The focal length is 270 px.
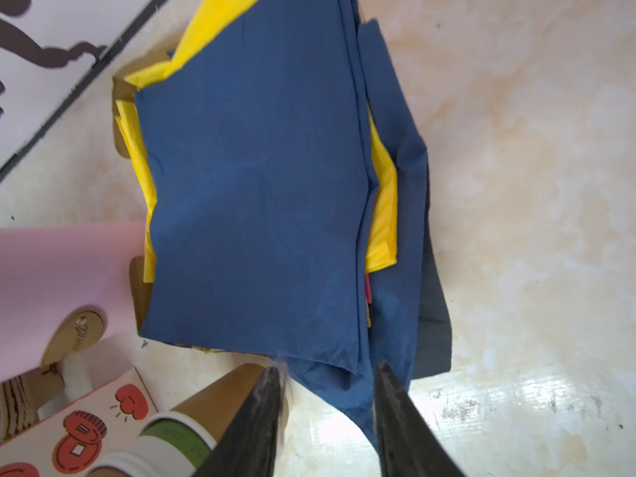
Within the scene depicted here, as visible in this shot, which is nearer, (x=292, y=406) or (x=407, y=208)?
(x=407, y=208)

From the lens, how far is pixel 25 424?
35.6cm

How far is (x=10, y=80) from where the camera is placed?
0.330 metres

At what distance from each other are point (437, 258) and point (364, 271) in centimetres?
8.2

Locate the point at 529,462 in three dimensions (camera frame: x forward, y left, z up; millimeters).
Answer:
(179, -140, -138)

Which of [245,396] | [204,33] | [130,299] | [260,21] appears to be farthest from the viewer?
[130,299]

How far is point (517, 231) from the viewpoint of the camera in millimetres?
167

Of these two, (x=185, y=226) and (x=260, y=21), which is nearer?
(x=260, y=21)

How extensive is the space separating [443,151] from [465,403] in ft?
0.546

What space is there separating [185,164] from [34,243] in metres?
0.121

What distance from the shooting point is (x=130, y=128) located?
0.754 ft

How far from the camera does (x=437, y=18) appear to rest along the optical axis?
0.557ft

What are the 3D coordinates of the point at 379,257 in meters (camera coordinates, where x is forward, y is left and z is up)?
(0.129, -0.030, -0.008)

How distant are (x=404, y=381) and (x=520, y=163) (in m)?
0.143

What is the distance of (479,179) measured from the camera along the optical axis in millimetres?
172

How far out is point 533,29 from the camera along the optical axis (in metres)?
0.152

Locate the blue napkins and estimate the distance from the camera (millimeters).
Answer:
(255, 197), 184 millimeters

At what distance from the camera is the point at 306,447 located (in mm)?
249
